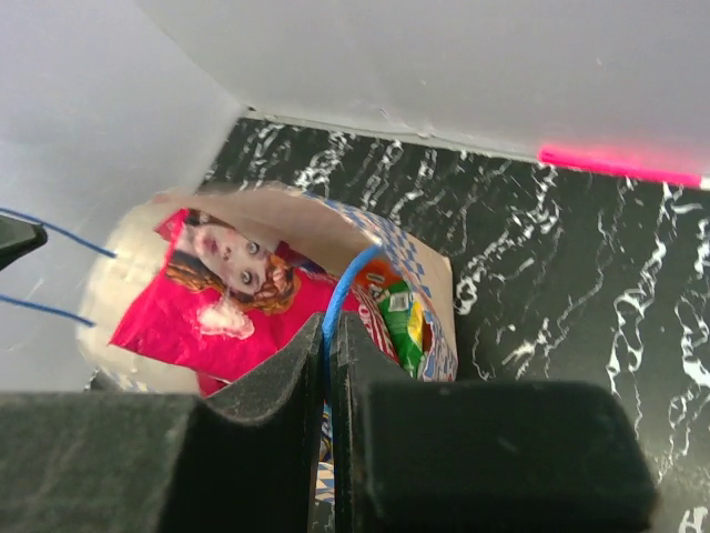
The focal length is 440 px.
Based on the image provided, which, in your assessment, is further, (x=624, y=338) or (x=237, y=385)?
(x=624, y=338)

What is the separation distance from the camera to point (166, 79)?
73.9 centimetres

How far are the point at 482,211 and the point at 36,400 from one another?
0.526 metres

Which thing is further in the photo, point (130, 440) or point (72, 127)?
point (72, 127)

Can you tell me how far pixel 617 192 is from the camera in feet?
1.494

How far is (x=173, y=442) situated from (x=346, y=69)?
608 mm

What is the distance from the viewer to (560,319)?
43.6cm

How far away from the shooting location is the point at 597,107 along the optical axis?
1.388 ft

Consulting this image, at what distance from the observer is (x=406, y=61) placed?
0.503 metres

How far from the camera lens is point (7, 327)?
67.5 centimetres

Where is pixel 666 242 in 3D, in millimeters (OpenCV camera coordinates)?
(300, -27, 417)

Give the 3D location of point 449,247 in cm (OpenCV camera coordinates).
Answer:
(11.3, -2.8, 52.6)

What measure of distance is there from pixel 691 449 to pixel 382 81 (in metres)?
0.503

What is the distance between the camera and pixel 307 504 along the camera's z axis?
10.3cm

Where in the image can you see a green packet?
[399, 317]

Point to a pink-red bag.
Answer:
(211,311)

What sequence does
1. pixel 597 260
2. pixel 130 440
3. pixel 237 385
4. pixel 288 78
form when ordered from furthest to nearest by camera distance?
1. pixel 288 78
2. pixel 597 260
3. pixel 237 385
4. pixel 130 440

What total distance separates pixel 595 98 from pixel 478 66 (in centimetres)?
11.9

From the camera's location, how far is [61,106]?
63.8 centimetres
